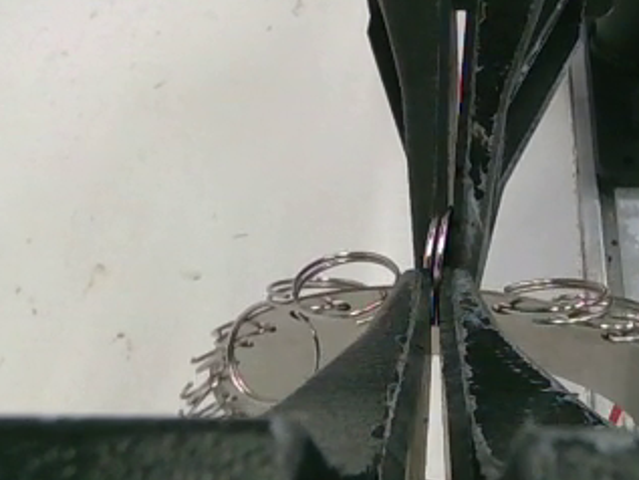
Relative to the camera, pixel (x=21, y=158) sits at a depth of 464mm.
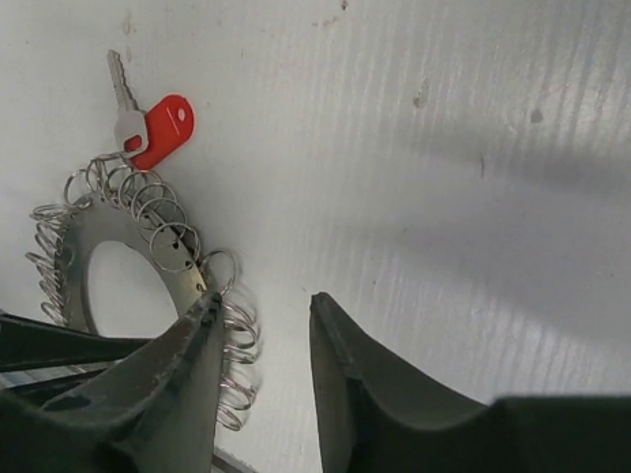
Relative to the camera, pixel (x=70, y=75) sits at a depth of 271mm.
